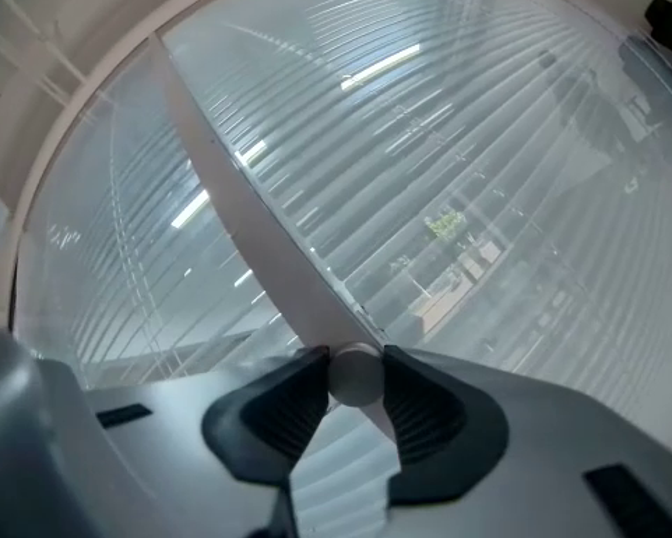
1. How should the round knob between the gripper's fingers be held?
Gently but firmly, from both sides.
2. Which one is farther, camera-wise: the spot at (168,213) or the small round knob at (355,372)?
the spot at (168,213)
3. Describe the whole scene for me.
A gripper with two black fingers is closed around a round grey knob in front of a large window with a pale frame. Pale slatted blinds can be seen through the glass, along with reflections of bright ceiling lights. A bit of greenery shows on the right side of the window.
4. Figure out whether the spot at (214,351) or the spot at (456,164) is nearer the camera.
the spot at (456,164)
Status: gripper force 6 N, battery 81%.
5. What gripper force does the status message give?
6 N
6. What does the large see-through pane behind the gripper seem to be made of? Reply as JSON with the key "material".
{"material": "glass"}
